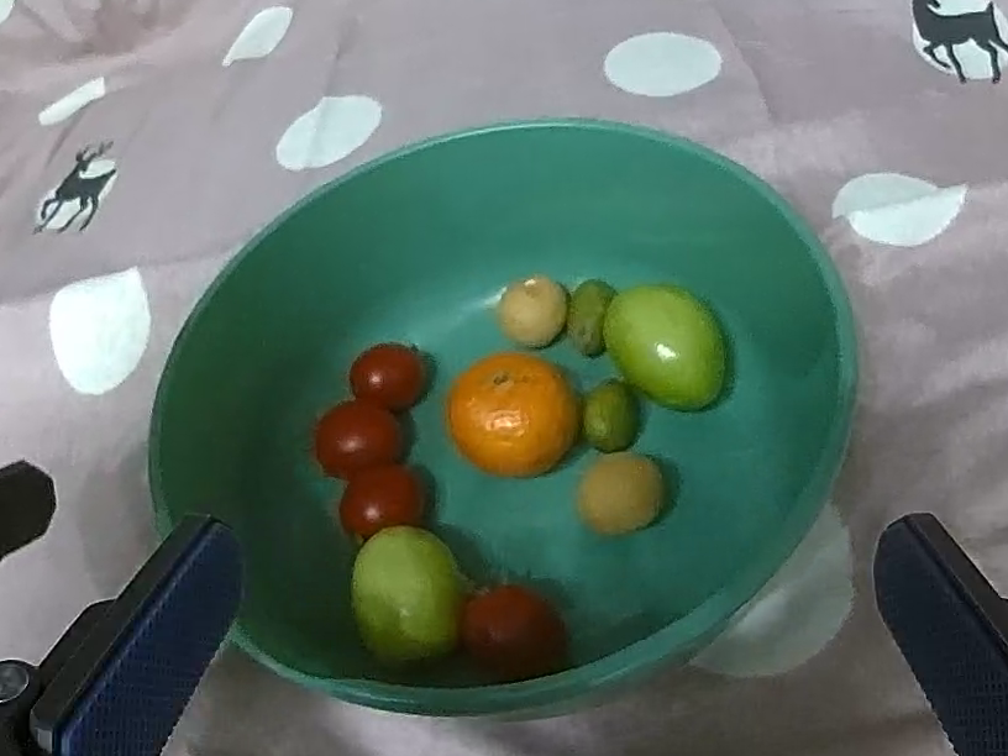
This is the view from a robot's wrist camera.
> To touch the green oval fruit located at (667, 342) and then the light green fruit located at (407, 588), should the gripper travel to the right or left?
Left
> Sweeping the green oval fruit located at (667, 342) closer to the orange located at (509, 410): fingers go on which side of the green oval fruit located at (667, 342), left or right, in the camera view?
Right
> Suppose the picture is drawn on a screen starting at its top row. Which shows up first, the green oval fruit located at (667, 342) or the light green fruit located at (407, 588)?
The green oval fruit
